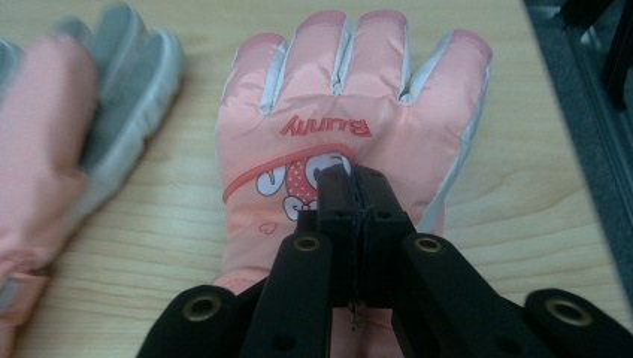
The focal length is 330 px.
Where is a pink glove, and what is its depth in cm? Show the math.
Pixel: (326, 105)
Edge pixels: (216, 150), (466, 152)
Apparent span = √((466 - 216)² + (152 - 150)²) = 250 px
Actual span ≈ 10.4 cm
Distance = focal length × actual span / apparent span = 330 × 10.4 / 250 = 13.7 cm
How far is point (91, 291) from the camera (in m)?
0.152
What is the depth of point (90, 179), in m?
0.154
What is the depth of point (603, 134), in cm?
89.4
